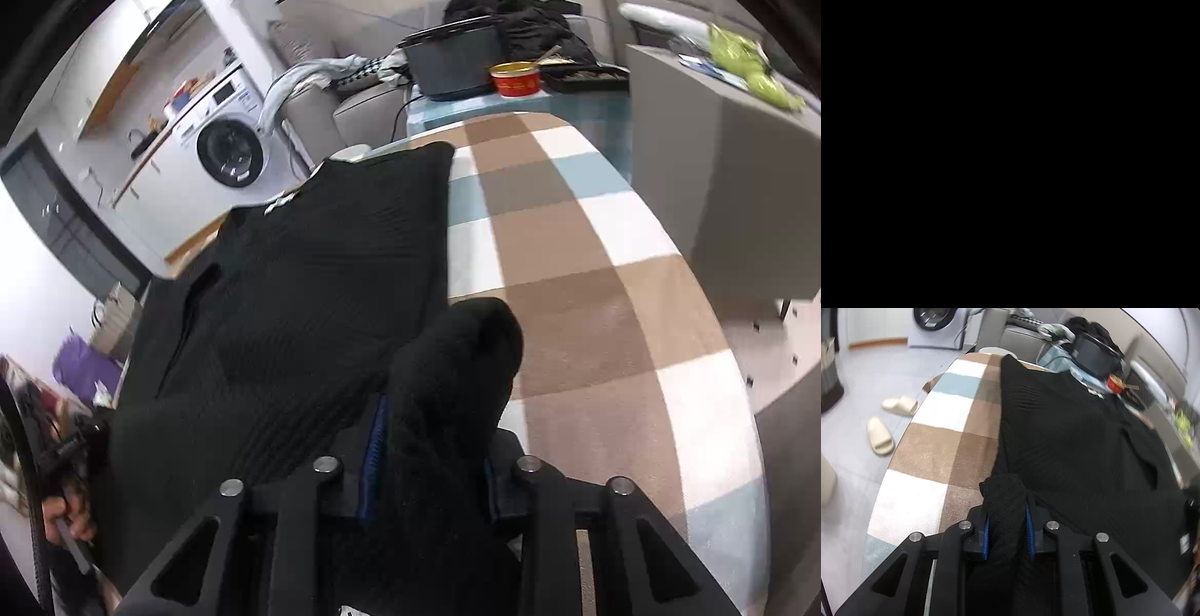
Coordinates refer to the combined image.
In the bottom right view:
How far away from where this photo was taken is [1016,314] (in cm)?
114.5

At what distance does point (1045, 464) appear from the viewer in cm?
17.6

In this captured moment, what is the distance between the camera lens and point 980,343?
1.274 meters

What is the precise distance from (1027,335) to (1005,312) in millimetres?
309

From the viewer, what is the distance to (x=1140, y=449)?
11.08 inches

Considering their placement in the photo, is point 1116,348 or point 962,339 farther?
point 962,339

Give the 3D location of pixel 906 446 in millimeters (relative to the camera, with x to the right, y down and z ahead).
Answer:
(-118, -16, 160)

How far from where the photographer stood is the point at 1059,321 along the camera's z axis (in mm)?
1556

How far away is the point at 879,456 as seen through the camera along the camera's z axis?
24.48 inches

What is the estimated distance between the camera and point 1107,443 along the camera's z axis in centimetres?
24.8

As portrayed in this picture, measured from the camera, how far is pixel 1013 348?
1301 mm

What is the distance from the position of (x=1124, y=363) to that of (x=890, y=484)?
7.254 feet

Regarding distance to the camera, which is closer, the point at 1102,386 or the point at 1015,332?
the point at 1102,386

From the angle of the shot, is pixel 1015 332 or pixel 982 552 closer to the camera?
pixel 982 552

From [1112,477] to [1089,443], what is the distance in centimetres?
6.2

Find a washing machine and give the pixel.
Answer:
(939, 314)

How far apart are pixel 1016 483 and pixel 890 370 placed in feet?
5.325

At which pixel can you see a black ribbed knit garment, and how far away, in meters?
(1072, 449), 0.205 meters

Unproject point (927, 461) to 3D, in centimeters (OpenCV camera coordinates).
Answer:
(-8.7, 0.0, 16.0)
